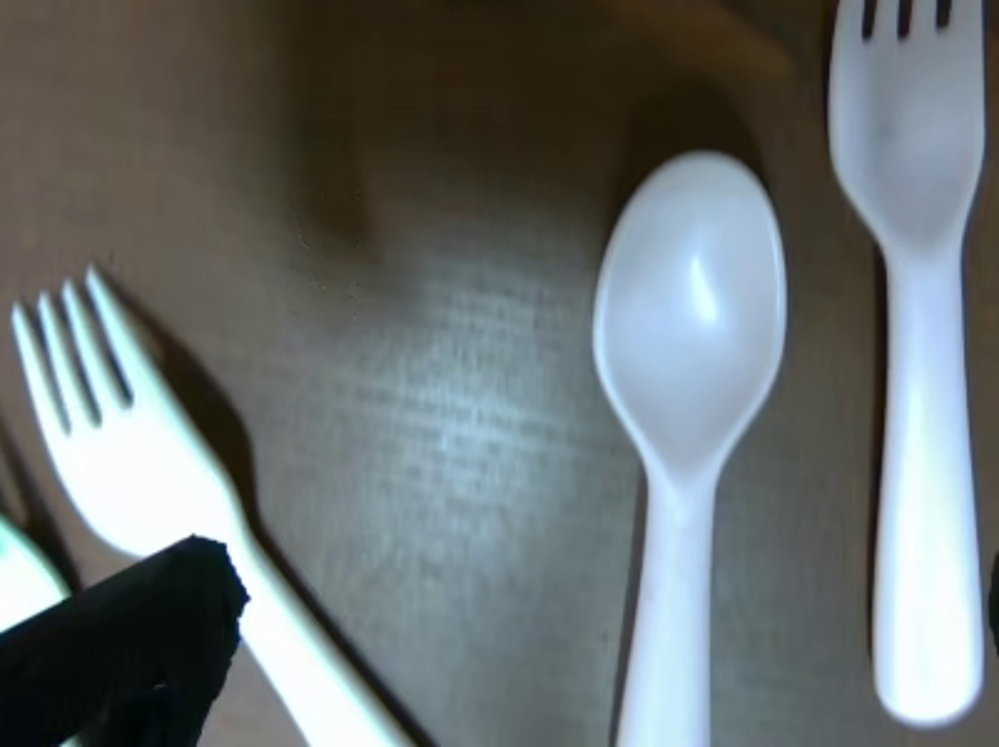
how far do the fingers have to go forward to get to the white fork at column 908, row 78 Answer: 6.4 cm.
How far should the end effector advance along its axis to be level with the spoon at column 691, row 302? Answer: 5.3 cm.
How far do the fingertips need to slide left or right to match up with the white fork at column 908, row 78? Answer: 5.0 cm to the right.
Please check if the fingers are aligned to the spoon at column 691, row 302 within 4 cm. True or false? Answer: True.
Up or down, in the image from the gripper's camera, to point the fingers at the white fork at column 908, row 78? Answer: Up.
